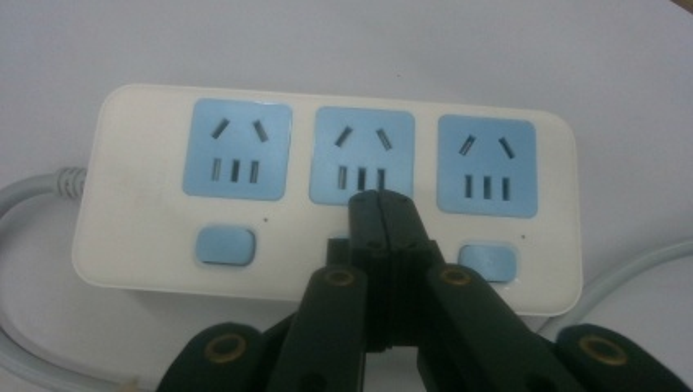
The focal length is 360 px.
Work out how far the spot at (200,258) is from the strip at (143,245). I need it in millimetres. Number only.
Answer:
19
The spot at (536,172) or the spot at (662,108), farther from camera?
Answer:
spot at (662,108)
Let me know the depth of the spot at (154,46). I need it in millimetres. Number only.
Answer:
160
